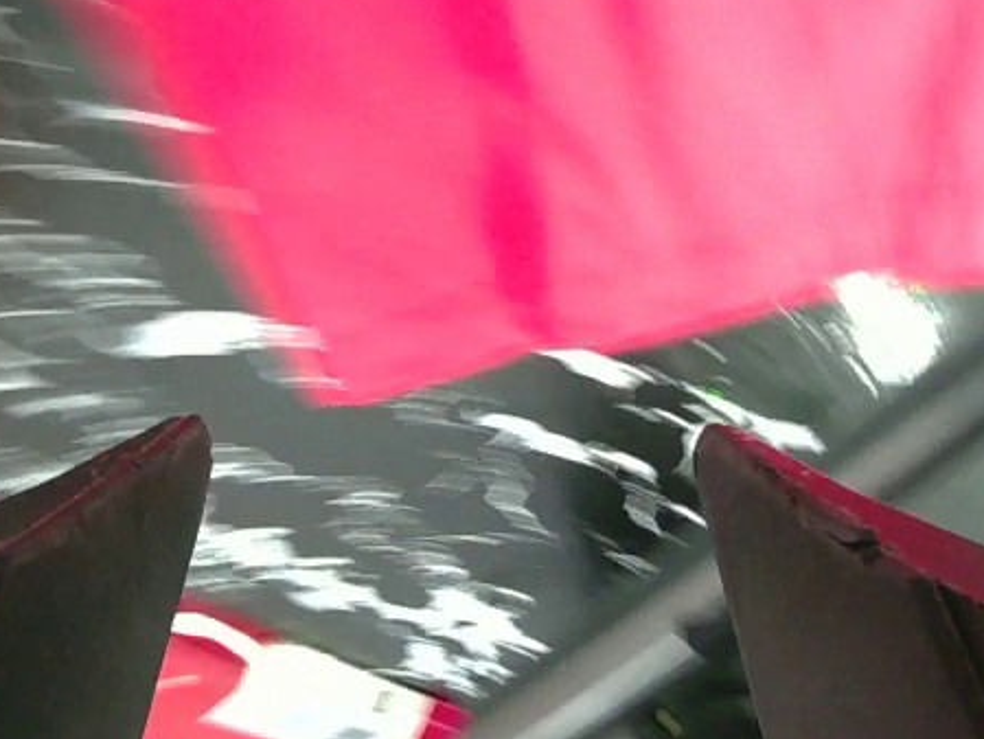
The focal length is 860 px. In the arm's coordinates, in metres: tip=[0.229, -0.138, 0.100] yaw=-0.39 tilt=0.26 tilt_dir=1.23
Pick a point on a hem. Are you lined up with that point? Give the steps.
Hem: pixel (654, 327)
Where the gripper would land: (462, 208)
Error right in the image ~ 0.056 m
Error up in the image ~ -0.039 m
Image right, in the arm's axes = (cos(yaw), sin(yaw)) = (cos(-0.39), sin(-0.39)) = (0.925, -0.380)
Image up, in the arm's axes = (-sin(yaw), cos(yaw)) = (0.380, 0.925)
Move = error right * image right + error up * image up = 0.056 * (0.925, -0.380) + (-0.039) * (0.380, 0.925) = (0.037, -0.057) m
Target = tip + move = (0.229, -0.138) + (0.037, -0.057) = (0.266, -0.195) m
Distance to move = sqrt(0.037**2 + (-0.057)**2) = 0.068 m
Lined up (within 0.02 m)? 0.068 >= 0.02, so no
